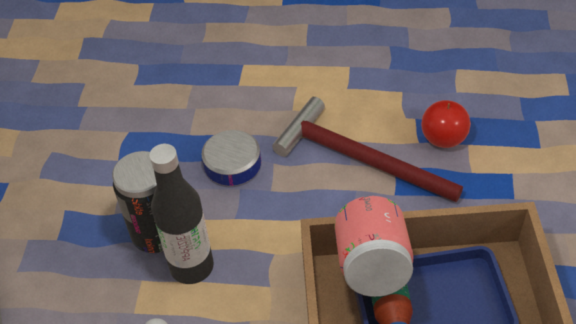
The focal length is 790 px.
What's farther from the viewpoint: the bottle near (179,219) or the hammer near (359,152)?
The hammer, I'd say.
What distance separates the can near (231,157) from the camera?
114.1 cm or so.
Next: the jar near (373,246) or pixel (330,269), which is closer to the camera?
I'd say the jar near (373,246).
